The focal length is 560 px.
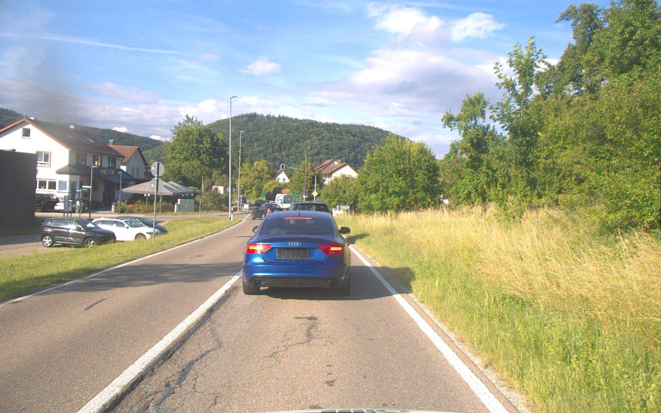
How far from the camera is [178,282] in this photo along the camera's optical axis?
10677 mm

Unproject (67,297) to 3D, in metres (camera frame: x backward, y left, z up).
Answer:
(-8.81, 4.25, -1.42)

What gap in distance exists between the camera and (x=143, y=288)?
387 inches

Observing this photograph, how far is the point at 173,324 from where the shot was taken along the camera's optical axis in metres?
6.95

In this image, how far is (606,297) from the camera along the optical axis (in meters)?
6.73

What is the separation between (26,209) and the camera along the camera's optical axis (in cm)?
4329

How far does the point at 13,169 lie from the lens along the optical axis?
41.7 m

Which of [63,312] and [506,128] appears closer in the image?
[63,312]

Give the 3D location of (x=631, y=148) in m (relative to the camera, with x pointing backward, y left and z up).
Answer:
(-11.47, -6.11, 1.07)

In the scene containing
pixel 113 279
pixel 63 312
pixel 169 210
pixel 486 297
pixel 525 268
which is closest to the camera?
pixel 63 312

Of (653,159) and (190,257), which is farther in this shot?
(190,257)

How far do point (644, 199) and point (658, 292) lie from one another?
224 inches

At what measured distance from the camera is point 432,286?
970 centimetres

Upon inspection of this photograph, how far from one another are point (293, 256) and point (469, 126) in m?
30.6

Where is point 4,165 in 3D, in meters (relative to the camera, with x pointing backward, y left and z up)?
(-40.78, 24.30, 2.66)

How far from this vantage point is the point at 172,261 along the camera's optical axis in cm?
1454

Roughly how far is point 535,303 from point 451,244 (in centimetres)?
827

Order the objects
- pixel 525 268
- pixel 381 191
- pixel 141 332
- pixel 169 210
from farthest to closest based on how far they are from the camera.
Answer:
pixel 169 210 > pixel 381 191 > pixel 525 268 > pixel 141 332

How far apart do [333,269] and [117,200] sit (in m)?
74.4

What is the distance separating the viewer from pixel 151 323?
22.9 feet

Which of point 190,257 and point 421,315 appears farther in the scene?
point 190,257

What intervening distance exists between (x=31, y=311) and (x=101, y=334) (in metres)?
1.97

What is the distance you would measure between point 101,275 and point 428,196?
46664mm
